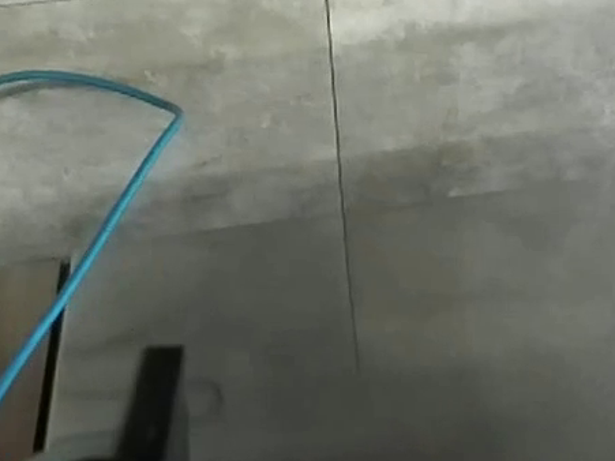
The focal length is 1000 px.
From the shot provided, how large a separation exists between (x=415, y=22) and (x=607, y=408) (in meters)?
0.568

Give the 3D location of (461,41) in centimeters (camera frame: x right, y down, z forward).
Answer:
(16.2, -20.0, 106.9)

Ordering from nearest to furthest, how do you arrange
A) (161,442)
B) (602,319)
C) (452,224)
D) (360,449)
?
(161,442)
(360,449)
(602,319)
(452,224)

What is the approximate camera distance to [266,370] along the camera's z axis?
0.677 metres

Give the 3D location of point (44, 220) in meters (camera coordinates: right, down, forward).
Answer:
(-0.278, -0.011, 1.045)

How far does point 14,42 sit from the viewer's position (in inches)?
38.85

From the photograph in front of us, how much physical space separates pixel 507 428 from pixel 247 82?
0.564 meters

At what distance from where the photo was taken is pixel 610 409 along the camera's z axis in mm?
590

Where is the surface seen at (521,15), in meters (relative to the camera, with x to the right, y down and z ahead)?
(0.226, -0.227, 1.074)

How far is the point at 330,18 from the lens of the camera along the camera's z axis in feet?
3.402

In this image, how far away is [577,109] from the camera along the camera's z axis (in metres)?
1.117

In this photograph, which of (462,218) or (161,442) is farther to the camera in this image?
(462,218)

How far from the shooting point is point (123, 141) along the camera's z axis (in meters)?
1.034

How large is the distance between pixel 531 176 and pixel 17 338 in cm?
60.6

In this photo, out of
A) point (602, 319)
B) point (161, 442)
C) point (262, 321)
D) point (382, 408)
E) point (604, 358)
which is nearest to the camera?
point (161, 442)

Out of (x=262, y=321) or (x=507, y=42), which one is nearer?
(x=262, y=321)

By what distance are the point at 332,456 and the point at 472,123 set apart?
613 millimetres

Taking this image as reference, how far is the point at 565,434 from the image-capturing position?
567 mm

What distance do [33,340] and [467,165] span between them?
1.956 feet

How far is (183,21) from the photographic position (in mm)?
1010

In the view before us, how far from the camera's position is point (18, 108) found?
1006 mm

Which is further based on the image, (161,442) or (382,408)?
(382,408)

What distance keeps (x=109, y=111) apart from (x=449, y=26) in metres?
0.366
